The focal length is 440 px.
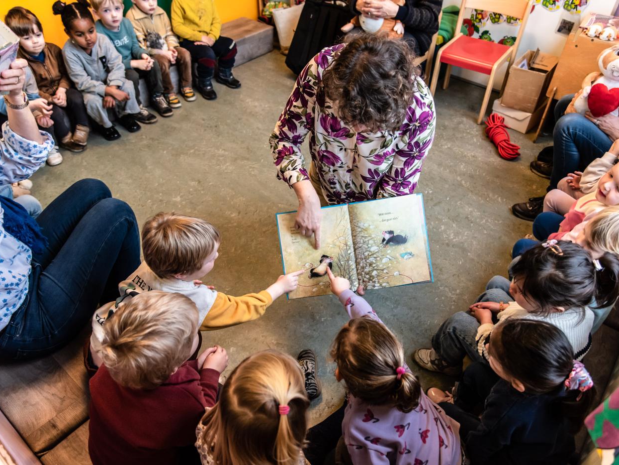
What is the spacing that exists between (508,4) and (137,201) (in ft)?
10.7

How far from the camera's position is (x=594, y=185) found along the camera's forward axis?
230 centimetres

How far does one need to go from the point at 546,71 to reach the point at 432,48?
0.96 meters

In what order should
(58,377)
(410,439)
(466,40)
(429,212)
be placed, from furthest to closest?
(466,40) → (429,212) → (58,377) → (410,439)

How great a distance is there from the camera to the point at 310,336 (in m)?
2.28

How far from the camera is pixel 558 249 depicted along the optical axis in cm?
156

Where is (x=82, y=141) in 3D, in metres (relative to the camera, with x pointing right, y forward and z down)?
(-1.72, 3.40, -0.69)

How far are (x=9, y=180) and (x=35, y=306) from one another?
0.59 meters

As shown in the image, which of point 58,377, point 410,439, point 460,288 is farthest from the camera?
point 460,288

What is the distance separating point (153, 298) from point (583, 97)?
287 cm

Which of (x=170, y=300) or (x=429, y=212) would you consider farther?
(x=429, y=212)

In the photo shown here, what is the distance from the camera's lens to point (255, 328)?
2303 mm

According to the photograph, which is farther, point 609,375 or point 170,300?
point 609,375

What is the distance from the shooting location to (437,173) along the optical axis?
3.26 meters

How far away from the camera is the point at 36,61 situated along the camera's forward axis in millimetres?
3189

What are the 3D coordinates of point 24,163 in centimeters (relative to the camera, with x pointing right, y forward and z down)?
(-115, 181, -28)

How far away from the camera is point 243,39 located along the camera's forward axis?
437cm

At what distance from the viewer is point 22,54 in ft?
10.4

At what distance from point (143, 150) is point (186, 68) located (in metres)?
0.94

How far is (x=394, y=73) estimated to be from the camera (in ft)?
4.95

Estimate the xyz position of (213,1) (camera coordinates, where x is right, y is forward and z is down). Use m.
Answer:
(-0.87, 4.03, -2.09)

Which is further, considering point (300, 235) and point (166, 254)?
point (300, 235)

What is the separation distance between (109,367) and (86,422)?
1.91 feet
